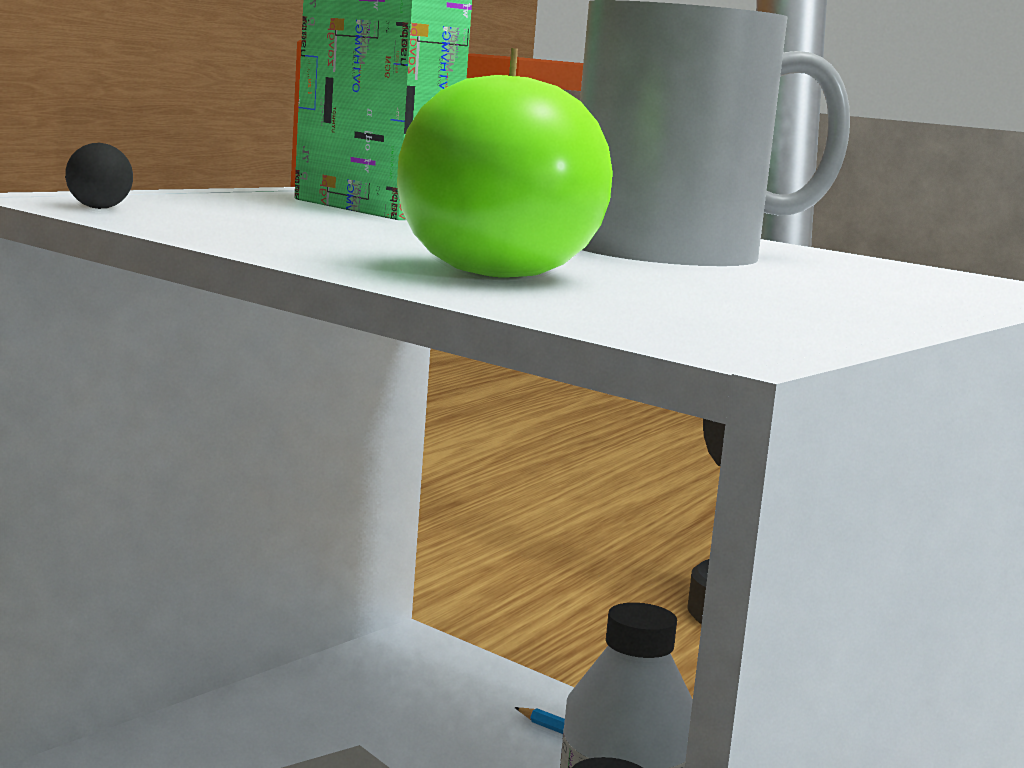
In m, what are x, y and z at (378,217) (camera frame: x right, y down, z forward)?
(-0.067, -0.083, 0.697)

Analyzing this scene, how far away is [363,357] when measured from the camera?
0.86 m

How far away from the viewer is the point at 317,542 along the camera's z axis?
2.826ft

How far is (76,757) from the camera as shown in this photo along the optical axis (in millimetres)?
731

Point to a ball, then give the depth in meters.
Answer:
[99, 175], 0.624 meters

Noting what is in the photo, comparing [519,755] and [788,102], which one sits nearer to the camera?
[519,755]

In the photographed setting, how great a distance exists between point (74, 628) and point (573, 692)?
0.28m

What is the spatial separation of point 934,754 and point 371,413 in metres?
0.43

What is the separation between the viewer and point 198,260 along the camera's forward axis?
0.54 m

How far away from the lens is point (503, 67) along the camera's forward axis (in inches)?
86.46

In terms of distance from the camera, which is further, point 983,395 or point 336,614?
point 336,614

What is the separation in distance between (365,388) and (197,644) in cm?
18.4

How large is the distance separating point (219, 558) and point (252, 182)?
328.6cm

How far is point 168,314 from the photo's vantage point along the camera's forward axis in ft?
2.42

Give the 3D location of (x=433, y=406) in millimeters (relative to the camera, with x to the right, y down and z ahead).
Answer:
(-89, 26, 1584)

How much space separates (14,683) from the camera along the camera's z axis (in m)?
0.71

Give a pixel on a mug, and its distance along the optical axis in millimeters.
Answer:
(696, 128), 601 millimeters

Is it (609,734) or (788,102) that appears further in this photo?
(788,102)

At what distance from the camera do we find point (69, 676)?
0.74m
